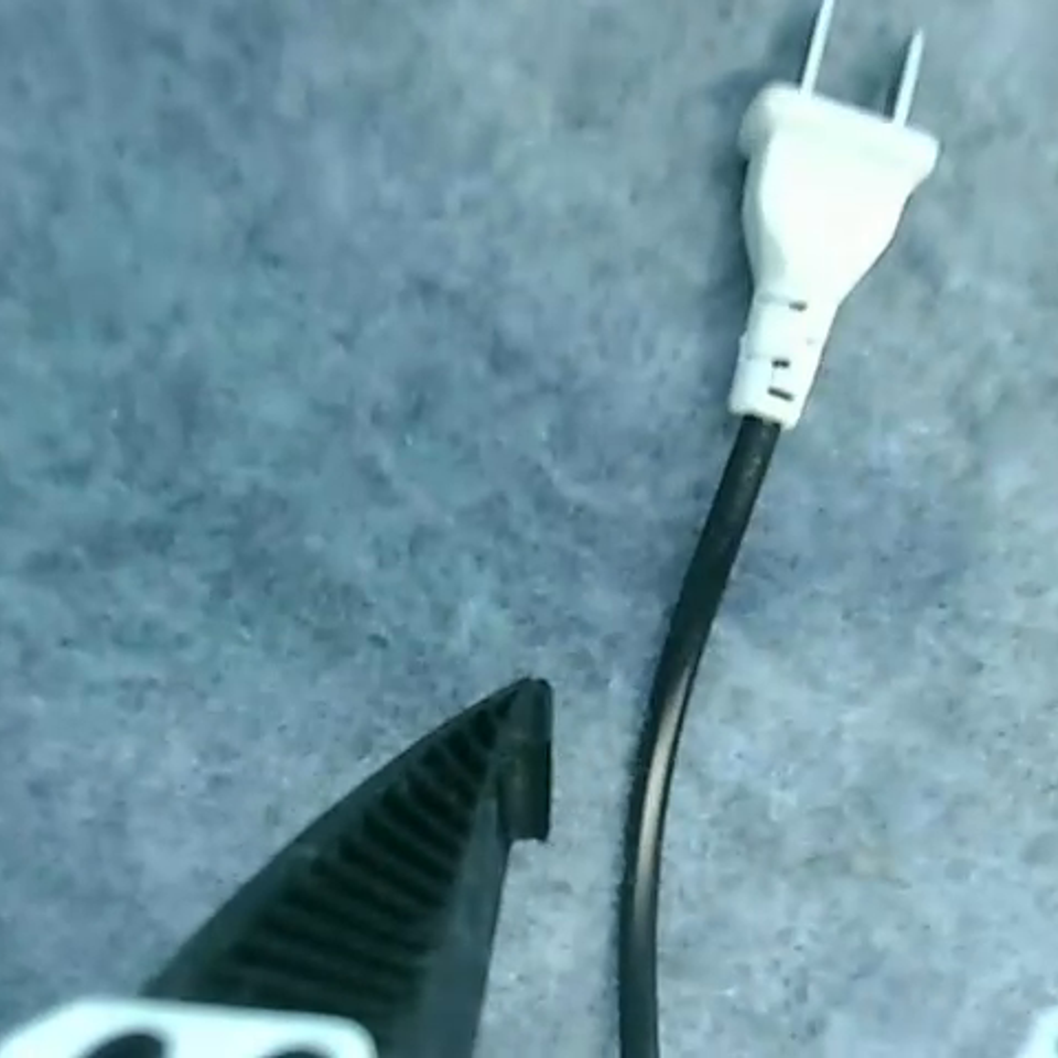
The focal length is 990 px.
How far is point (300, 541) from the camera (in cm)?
12.5
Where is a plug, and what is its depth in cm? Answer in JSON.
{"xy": [836, 175], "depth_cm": 12.1}
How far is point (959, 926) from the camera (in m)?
0.140
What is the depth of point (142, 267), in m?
0.121
